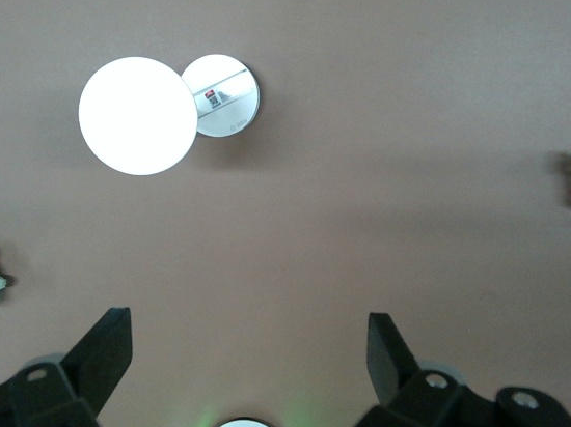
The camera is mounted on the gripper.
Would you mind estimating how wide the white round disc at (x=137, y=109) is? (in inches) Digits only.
4.6

